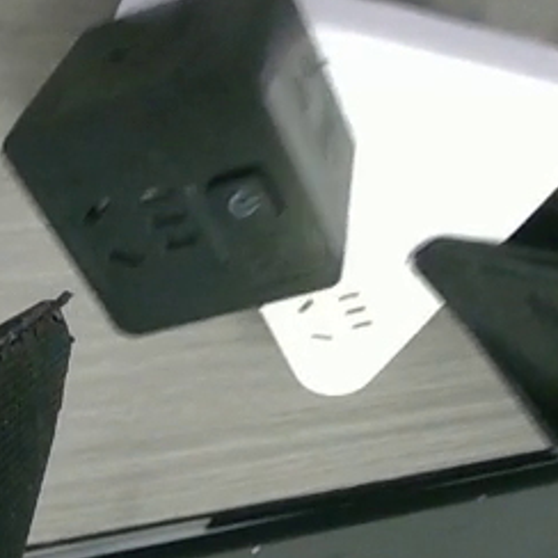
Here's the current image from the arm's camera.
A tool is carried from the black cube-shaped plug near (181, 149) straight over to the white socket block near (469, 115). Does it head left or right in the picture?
Right.
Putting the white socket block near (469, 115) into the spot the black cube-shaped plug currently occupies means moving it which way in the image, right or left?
Left.
